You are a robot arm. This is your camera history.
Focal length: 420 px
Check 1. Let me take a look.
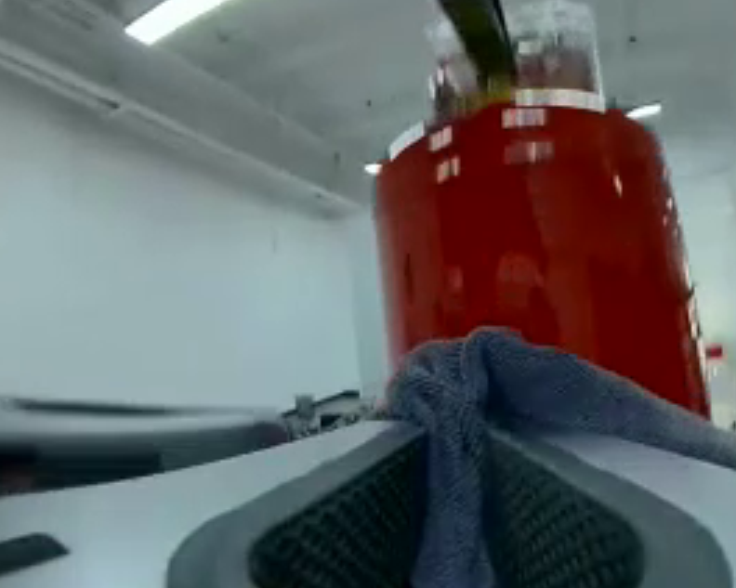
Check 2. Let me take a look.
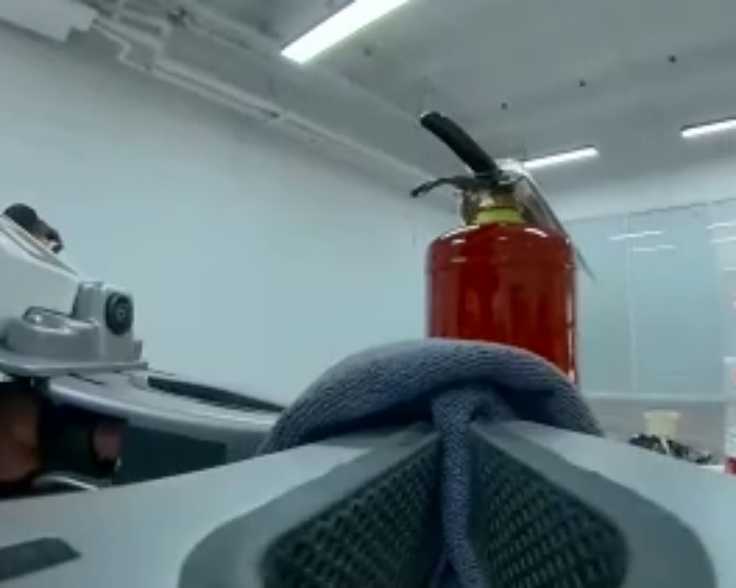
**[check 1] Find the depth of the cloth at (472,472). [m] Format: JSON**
{"value_m": 0.10}

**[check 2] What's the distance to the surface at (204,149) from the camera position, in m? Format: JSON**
{"value_m": 3.58}

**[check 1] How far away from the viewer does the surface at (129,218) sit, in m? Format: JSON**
{"value_m": 3.51}

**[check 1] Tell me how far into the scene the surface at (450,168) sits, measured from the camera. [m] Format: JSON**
{"value_m": 0.14}

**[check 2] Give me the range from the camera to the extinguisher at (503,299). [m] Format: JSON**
{"value_m": 0.30}

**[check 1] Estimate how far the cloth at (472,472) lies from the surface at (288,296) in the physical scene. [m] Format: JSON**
{"value_m": 5.19}

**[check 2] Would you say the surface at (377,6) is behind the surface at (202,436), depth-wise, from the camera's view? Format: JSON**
{"value": true}

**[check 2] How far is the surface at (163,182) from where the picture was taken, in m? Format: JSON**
{"value_m": 3.37}

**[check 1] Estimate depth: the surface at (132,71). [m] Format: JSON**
{"value_m": 3.13}

